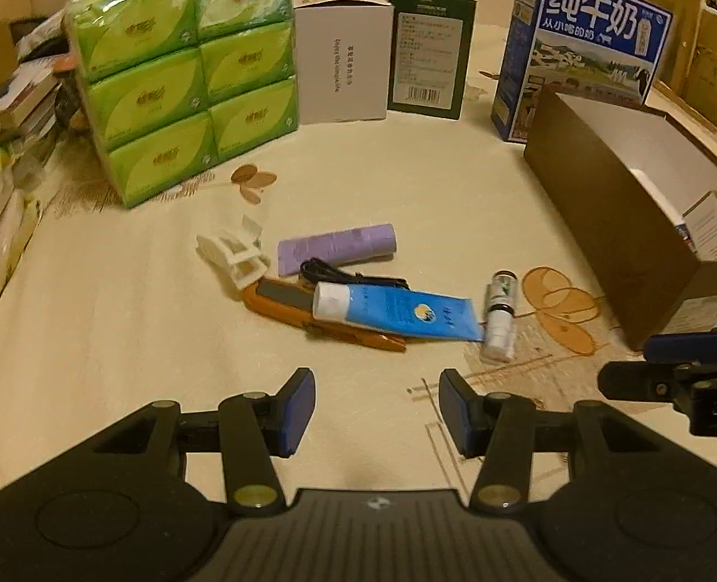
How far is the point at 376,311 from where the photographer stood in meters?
0.311

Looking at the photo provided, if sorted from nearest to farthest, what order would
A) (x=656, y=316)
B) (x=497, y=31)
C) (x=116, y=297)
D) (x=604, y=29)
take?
(x=656, y=316), (x=116, y=297), (x=604, y=29), (x=497, y=31)

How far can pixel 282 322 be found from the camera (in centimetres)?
33.9

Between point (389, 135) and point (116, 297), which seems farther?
point (389, 135)

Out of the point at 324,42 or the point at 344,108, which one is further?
the point at 344,108

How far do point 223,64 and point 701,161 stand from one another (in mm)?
651

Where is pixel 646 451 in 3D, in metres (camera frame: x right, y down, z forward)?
(0.059, 0.034, 0.066)

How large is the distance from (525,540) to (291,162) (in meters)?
0.509

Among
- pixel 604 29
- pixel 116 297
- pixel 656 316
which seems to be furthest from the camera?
pixel 604 29

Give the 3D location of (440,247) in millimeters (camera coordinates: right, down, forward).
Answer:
(81, -43, 408)

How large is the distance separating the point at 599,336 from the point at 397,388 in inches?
7.76

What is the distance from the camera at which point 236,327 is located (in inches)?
13.17

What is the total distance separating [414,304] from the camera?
0.334 metres

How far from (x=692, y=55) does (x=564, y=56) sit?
0.952 metres

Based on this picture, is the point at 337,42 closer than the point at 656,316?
No

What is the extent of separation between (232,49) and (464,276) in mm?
367

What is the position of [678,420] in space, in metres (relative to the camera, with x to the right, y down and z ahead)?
(0.280, 0.118, 0.273)

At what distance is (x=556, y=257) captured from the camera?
40.6 centimetres

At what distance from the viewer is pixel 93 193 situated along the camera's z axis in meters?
0.459

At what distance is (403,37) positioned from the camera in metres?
0.524

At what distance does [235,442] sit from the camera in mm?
80

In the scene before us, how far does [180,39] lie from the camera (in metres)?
0.359

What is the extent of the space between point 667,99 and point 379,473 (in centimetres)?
130.3
